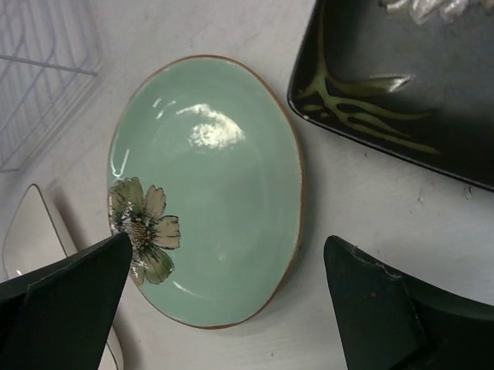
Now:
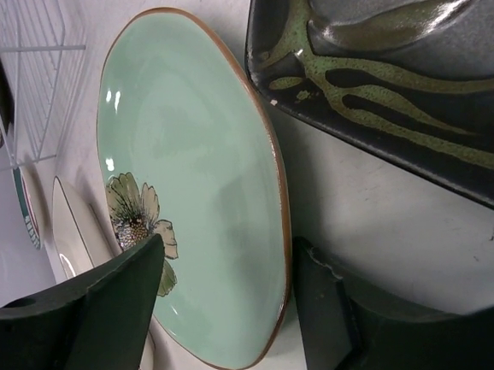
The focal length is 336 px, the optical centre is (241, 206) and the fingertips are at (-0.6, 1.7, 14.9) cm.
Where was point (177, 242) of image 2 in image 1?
[181, 233]
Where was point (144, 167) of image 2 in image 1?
[155, 171]
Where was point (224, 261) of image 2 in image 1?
[230, 246]
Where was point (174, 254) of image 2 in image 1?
[176, 244]
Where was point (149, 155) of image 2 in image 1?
[162, 161]
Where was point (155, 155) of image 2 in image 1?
[172, 161]
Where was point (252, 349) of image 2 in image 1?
[250, 308]
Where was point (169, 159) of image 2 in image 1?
[186, 164]
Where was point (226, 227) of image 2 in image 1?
[236, 217]
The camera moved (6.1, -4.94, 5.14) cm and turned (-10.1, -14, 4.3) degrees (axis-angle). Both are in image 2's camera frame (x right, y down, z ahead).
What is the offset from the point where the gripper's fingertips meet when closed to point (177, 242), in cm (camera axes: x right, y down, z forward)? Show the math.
Match in image 1: (181, 233)
Lens distortion: small
Corrected for the turn = (181, 233) rotated by (10.1, 14, -4.3) degrees = (264, 175)
Parallax in x = 264 − 177 = 87 px
Pixels from centre = 264 − 241 = 23 px
Depth = (focal length × move right − pixels from centre × move ahead) / parallax = (336 × 6.1 − 23 × 5.14) / 87 = (2049.6 − 118.22) / 87 = 1931.38 / 87 = 22.2 cm
Right of the camera = (x − centre x) × depth / focal length = (177 − 241) × 22.2 / 336 = -4.2 cm
Down from the camera = (y − centre y) × depth / focal length = (242 − 206) × 22.2 / 336 = 2.4 cm
From the fingertips = (right, down, depth) − fingertips = (-4.2, 2.4, 22.2) − (-0.6, 1.7, 14.9) = (-3.6, 0.7, 7.3) cm
Is that point where the fingertips would close? no
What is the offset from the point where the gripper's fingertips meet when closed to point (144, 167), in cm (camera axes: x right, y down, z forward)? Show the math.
Match in image 1: (155, 171)
Lens distortion: small
Corrected for the turn = (155, 171) rotated by (10.1, 14, -4.3) degrees = (233, 115)
Parallax in x = 233 − 144 = 89 px
Pixels from centre = 233 − 241 = -8 px
Depth = (focal length × move right − pixels from centre × move ahead) / parallax = (336 × 6.1 − (-8) × 5.14) / 89 = (2049.6 − (-41.12)) / 89 = 2090.72 / 89 = 23.5 cm
Right of the camera = (x − centre x) × depth / focal length = (144 − 241) × 23.5 / 336 = -6.8 cm
Down from the camera = (y − centre y) × depth / focal length = (167 − 206) × 23.5 / 336 = -2.7 cm
From the fingertips = (right, down, depth) − fingertips = (-6.8, -2.7, 23.5) − (-0.6, 1.7, 14.9) = (-6.2, -4.4, 8.6) cm
Is that point where the fingertips would close? no
